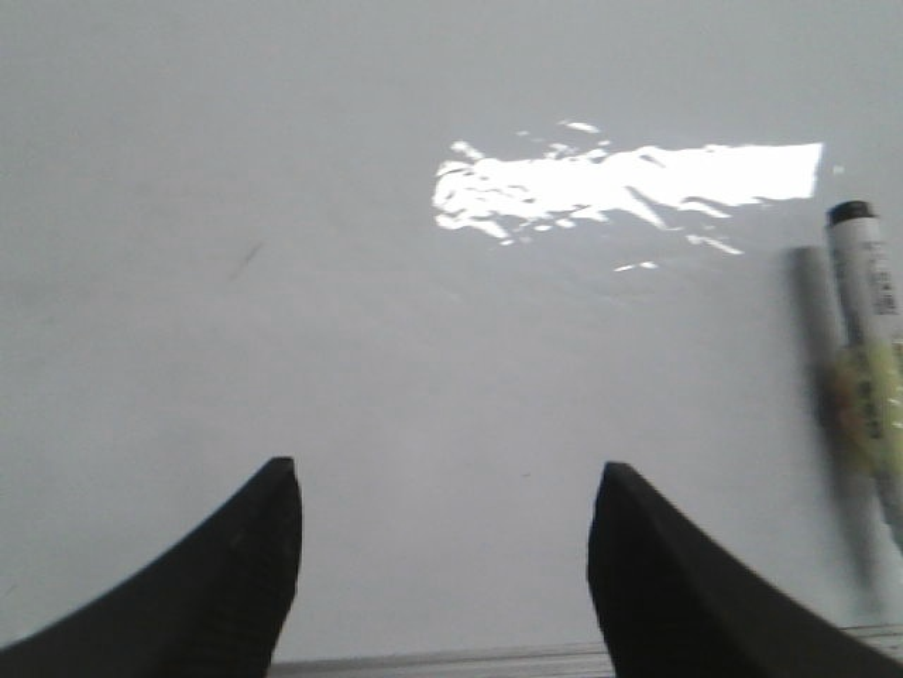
Question: Poking the marker at (869, 302) so it moves away from the image's vertical centre line: right or left side?
Answer: Left

Question: From the camera's view, to sweep the black cap at (857, 208) away from the gripper, do you sweep to the left?
Answer: No

Question: To spot the black cap at (857, 208) near the end of an edge-to-edge sweep of the photo, should the sweep begin at the left or right edge?
Answer: Left

